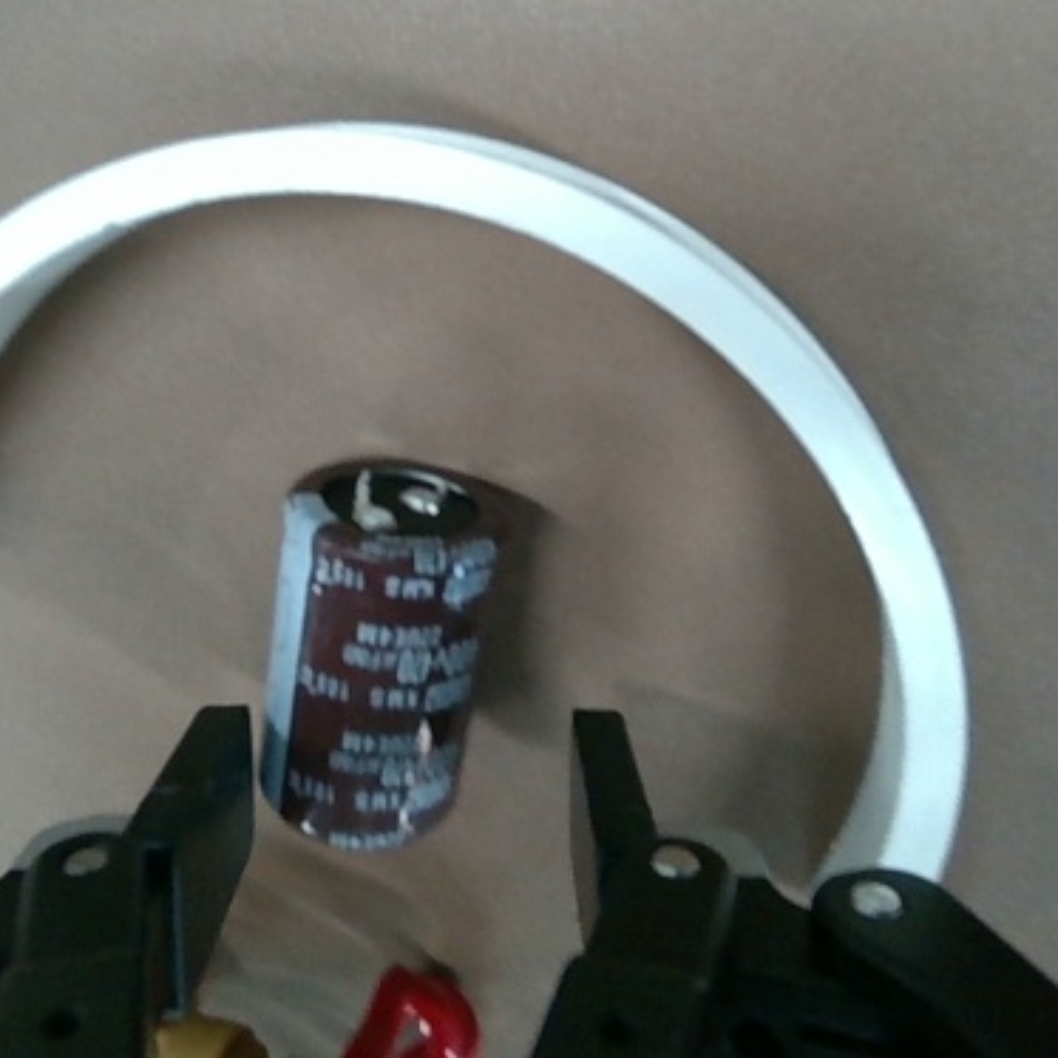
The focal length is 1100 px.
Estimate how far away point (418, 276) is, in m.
0.154
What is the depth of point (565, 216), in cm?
12.6
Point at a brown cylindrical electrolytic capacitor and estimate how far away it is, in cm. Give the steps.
Pixel: (392, 546)
Edges: (341, 847), (405, 467)
Size in pixels = √((405 − 341)² + (847 − 467)²) = 385 px
True size ≈ 5.2 cm
Depth = focal length × true size ÷ size in pixels = 1100 × 5.2 ÷ 385 = 14.9 cm
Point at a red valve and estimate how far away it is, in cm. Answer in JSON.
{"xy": [424, 1002], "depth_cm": 16.7}
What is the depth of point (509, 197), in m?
0.127
